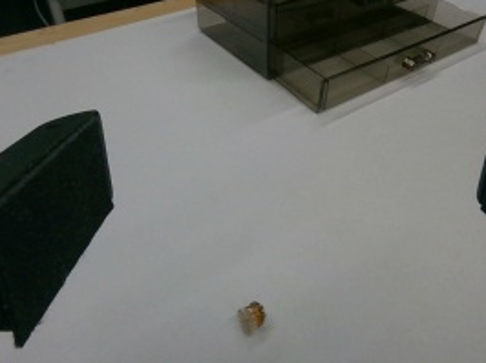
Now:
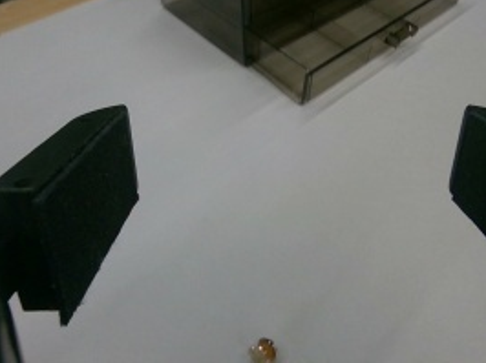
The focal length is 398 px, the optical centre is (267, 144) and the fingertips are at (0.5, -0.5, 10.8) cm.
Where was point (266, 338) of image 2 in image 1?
[257, 302]
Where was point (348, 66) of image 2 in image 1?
[365, 85]
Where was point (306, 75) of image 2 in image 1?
[322, 82]
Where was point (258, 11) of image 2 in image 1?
[285, 32]
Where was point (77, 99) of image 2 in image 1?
[98, 99]
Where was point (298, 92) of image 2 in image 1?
[315, 101]
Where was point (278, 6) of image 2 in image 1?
[304, 29]
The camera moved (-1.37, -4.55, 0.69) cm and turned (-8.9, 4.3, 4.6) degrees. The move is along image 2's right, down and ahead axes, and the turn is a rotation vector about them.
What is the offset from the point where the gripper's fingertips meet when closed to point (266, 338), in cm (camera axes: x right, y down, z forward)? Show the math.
In image 1: (257, 302)
Lens distortion: small
With the camera's turn undone = (257, 302) rotated by (8.9, -4.3, -4.6) degrees = (238, 236)
Parallax in y = 236 - 338 = -102 px
Pixels from centre = 236 - 144 = 92 px
Depth = (focal length × move down - pixels from centre × move ahead) / parallax = (398 × (-4.55) - 92 × 0.69) / (-102) = (-1810.9 - 63.48) / (-102) = -1874.38 / (-102) = 18.4 cm
Right of the camera = (x - centre x) × depth / focal length = (266 - 267) × 18.4 / 398 = 0.0 cm
Down from the camera = (y - centre y) × depth / focal length = (338 - 144) × 18.4 / 398 = 9.0 cm
From the fingertips = (right, down, depth) - fingertips = (0.0, 9.0, 18.4) - (0.5, -0.5, 10.8) = (-0.5, 9.5, 7.6) cm
Between the fingers? no
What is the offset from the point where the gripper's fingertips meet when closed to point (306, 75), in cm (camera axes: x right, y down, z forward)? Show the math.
In image 1: (322, 82)
Lens distortion: small
With the camera's turn undone = (322, 82) rotated by (8.9, -4.3, -4.6) degrees = (285, 14)
Parallax in y = 14 - 75 = -61 px
Pixels from centre = 14 - 144 = -130 px
Depth = (focal length × move down - pixels from centre × move ahead) / parallax = (398 × (-4.55) - (-130) × 0.69) / (-61) = (-1810.9 - (-89.7)) / (-61) = -1721.2 / (-61) = 28.2 cm
Right of the camera = (x - centre x) × depth / focal length = (306 - 267) × 28.2 / 398 = 2.8 cm
Down from the camera = (y - centre y) × depth / focal length = (75 - 144) × 28.2 / 398 = -4.9 cm
From the fingertips = (right, down, depth) - fingertips = (2.8, -4.9, 28.2) - (0.5, -0.5, 10.8) = (2.3, -4.4, 17.4) cm
Between the fingers? no
